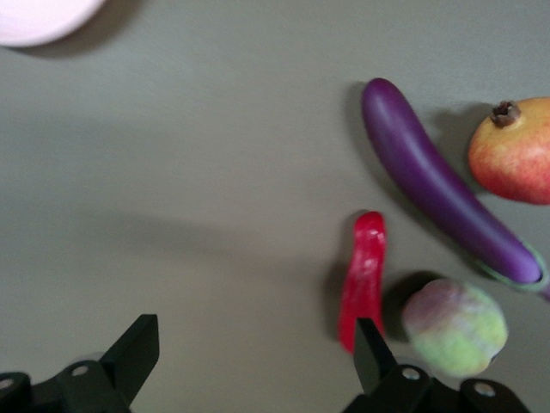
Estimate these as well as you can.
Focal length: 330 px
Q1. gripper pushed 21 centimetres where it points... still short of the long purple eggplant seen at (407, 154)?
A1. no

Q2. Which direction along the image's vertical axis must the gripper shift to point at the long purple eggplant seen at (407, 154)? Tell me briefly.
A2. The gripper should go up.

Q3. How far to the side of the end effector does the red chili pepper seen at (362, 296) lie? Tell me briefly.
A3. Should be 8.3 centimetres to the right.

Q4. In the wrist view, how should the gripper be shifted to sit in line with the pink plate seen at (29, 21)? Tell me briefly.
A4. 17.9 centimetres to the left and 19.7 centimetres up.

Q5. What forward distance along the approach axis separates the fingertips from the red chili pepper seen at (362, 296)? Tell me briefly.
A5. 12.2 centimetres along the approach axis.

Q6. L/R offset to the long purple eggplant seen at (407, 154) from the tips? Tell me briefly.
A6. From here, 10.9 centimetres to the right.

Q7. If the hand keeps moving straight where it points, how far until the fingertips are level with the pink plate seen at (29, 21)? Tell me briefly.
A7. It's 10.6 centimetres.

